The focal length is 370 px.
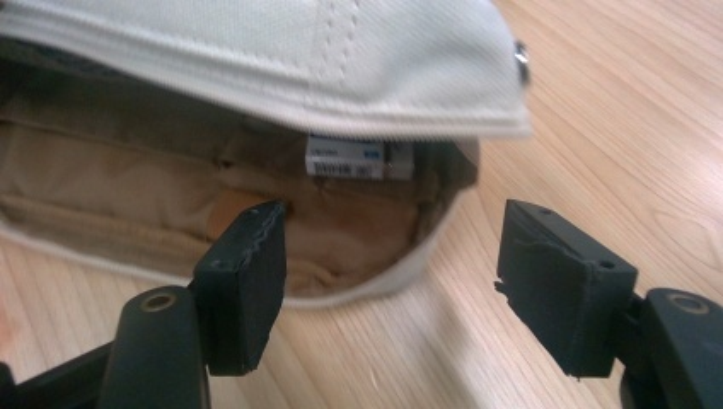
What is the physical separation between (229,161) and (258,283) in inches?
4.04

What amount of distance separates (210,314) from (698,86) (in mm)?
249

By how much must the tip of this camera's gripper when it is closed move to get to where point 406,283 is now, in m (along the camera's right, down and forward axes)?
(0.009, 0.025, 0.032)

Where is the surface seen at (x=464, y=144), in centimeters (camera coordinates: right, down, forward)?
(4.1, -2.3, 14.5)

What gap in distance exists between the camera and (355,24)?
80 millimetres

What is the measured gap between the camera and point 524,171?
0.17 metres

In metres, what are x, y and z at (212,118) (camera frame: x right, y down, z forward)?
(-0.070, -0.041, 0.175)

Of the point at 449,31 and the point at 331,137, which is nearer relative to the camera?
the point at 449,31

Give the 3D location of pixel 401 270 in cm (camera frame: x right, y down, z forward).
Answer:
(1.6, 2.6, 14.7)

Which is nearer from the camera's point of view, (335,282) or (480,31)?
(480,31)

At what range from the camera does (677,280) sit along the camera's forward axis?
0.475 feet

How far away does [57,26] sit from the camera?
0.10 metres

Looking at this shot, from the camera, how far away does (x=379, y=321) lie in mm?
138

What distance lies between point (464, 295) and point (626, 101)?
0.14 meters

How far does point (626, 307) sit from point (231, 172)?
14.3 centimetres

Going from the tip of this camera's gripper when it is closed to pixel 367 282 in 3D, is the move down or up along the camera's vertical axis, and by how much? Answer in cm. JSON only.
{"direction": "down", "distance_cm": 2.4}

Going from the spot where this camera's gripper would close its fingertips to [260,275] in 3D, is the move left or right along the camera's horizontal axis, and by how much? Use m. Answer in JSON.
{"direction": "left", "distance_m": 0.030}

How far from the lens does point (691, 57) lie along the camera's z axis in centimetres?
19.9

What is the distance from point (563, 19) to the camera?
8.37 inches

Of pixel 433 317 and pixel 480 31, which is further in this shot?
pixel 433 317

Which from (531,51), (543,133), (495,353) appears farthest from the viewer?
(531,51)

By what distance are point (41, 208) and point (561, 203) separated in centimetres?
22.3

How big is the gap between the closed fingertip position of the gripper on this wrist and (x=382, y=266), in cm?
3.7

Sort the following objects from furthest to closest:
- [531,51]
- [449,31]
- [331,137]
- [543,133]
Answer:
[531,51]
[543,133]
[331,137]
[449,31]

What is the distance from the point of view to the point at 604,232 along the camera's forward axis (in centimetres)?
15.4

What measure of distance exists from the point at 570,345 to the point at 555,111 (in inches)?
5.61

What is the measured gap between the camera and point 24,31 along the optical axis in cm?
10.4
